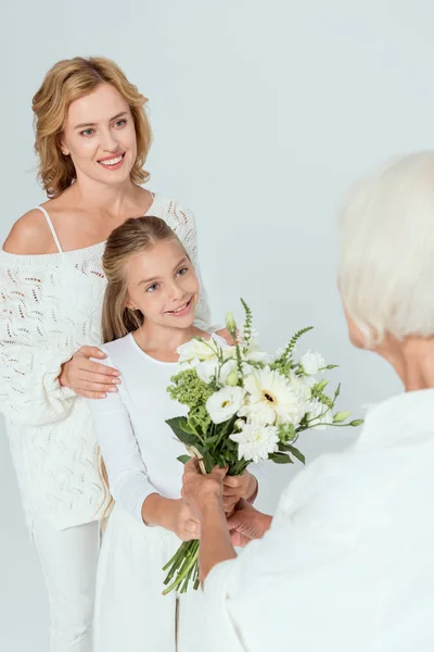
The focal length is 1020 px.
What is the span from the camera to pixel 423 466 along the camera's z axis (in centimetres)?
147

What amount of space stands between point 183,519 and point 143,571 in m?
0.41

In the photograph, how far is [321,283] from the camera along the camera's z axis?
4.56 m

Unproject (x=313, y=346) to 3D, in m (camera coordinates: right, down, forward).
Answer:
(0.42, 0.09, 4.45)

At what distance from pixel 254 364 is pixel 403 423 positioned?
589 millimetres

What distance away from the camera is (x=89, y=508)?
8.86 ft

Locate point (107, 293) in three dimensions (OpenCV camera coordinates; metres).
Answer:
(-0.28, -0.08, 2.58)

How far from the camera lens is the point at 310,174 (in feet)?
15.6

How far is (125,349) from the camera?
2.55 m

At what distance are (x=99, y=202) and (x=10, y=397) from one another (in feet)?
1.89

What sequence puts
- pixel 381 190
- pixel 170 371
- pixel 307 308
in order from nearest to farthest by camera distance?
1. pixel 381 190
2. pixel 170 371
3. pixel 307 308

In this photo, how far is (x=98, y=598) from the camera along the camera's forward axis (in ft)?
8.39

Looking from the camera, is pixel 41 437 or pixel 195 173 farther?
pixel 195 173

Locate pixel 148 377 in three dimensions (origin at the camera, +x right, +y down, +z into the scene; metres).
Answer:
(-0.17, 0.13, 2.49)

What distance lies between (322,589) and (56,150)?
1.62 meters

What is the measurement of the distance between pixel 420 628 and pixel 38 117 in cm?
175

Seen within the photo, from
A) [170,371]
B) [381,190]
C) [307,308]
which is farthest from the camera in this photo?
[307,308]

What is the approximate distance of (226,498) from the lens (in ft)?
7.19

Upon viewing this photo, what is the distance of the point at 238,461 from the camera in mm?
2141

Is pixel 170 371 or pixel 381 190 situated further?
pixel 170 371

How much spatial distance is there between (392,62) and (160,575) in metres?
3.16

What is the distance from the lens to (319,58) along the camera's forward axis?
4820 millimetres

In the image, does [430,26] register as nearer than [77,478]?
No
